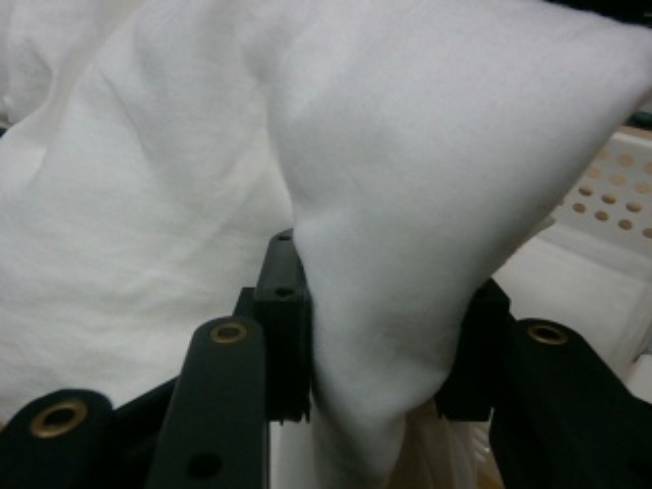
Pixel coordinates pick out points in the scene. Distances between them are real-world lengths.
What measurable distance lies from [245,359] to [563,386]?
4.3 centimetres

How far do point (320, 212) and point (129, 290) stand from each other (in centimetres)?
6.0

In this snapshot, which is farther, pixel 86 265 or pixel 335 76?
pixel 86 265

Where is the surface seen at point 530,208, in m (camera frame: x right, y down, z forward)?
(0.025, -0.004, 0.054)

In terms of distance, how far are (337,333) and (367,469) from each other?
2.7cm

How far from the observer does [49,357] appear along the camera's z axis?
0.382 ft

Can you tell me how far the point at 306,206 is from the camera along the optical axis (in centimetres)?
7.8

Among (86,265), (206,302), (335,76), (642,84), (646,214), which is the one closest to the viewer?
(642,84)

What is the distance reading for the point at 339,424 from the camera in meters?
0.08

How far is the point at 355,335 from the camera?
0.234 feet

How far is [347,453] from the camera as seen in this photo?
0.258 ft

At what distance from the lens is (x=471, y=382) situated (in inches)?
3.21

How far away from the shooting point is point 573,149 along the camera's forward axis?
0.05 m

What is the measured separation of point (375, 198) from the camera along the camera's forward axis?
63mm

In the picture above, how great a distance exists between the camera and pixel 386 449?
7.8 cm

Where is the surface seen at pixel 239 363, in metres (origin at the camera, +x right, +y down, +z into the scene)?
(-0.012, 0.017, 0.062)

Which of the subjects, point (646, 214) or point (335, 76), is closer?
point (335, 76)

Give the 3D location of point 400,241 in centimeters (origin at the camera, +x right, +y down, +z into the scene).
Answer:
(1.0, 0.0, 6.2)

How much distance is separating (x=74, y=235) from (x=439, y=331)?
0.11 metres

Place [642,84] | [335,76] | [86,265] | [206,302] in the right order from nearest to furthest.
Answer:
[642,84] → [335,76] → [206,302] → [86,265]

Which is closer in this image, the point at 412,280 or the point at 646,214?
the point at 412,280
